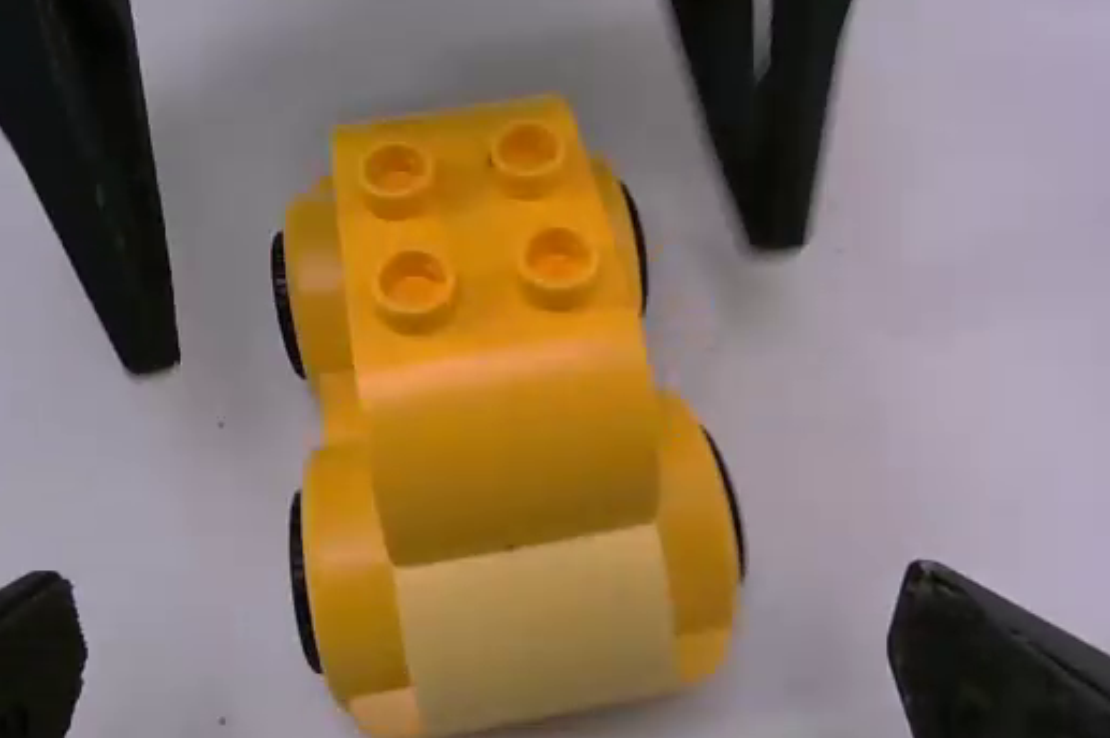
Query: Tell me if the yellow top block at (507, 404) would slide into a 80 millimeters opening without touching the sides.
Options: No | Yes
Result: Yes
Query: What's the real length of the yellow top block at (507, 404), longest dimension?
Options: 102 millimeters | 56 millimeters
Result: 56 millimeters
